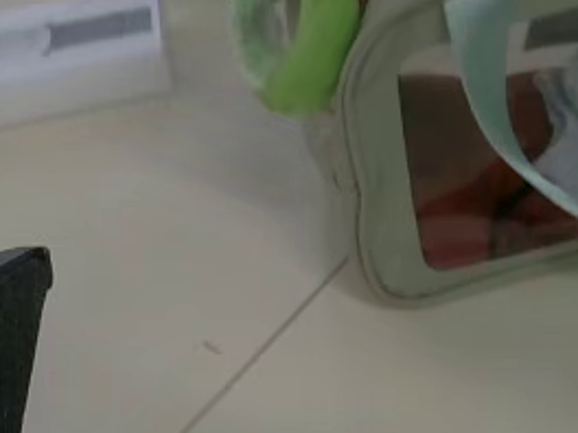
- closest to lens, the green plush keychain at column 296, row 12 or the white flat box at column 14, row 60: The green plush keychain
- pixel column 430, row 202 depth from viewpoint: 33.8 cm
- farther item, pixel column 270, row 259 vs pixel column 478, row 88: Pixel column 270, row 259
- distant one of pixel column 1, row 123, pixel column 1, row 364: Pixel column 1, row 123
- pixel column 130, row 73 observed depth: 48.8 cm
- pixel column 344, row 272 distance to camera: 38.9 cm
